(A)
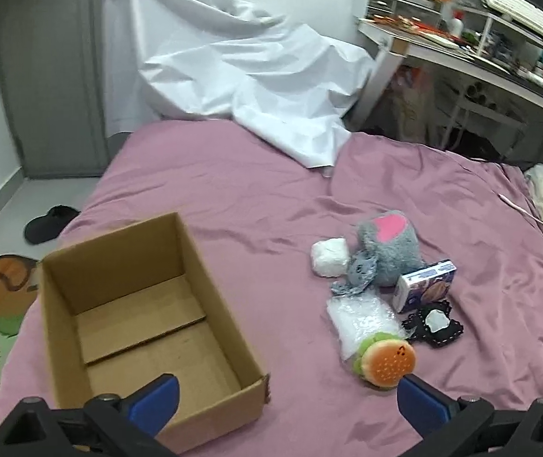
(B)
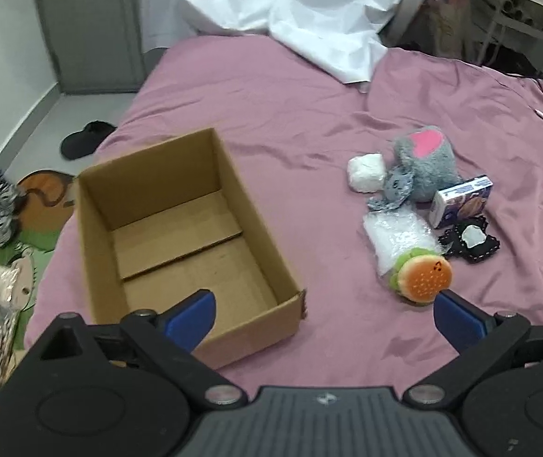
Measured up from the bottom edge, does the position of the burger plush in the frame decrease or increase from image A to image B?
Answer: Increase.
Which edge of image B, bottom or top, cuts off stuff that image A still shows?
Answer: Top.
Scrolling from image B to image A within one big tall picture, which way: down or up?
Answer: Up.
